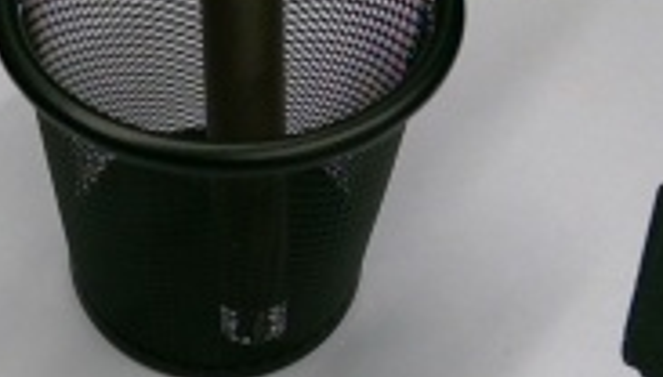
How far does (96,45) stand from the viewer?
193mm

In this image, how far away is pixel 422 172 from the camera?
0.26m

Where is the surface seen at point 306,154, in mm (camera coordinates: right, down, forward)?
(-5, -6, 128)

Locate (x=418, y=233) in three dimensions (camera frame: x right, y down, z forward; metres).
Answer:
(0.024, 0.014, 0.241)

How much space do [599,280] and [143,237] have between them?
0.468 feet

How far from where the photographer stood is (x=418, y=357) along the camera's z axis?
217 millimetres

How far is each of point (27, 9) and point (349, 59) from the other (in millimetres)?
83

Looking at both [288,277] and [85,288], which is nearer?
[288,277]

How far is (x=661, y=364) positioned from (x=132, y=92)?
16.0cm

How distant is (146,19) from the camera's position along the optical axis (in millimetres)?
201

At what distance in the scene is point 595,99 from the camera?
0.28 m

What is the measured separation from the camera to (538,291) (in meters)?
0.23

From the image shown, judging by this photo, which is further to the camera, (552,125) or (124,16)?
(552,125)

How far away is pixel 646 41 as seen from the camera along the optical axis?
0.30 metres

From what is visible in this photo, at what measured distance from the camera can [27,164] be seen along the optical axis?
0.24m

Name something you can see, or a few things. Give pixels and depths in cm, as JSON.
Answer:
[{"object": "cup", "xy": [143, 241], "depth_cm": 15.5}]

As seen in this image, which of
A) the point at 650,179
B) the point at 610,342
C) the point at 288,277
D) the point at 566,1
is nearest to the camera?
the point at 288,277

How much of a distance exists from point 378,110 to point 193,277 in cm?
5.6
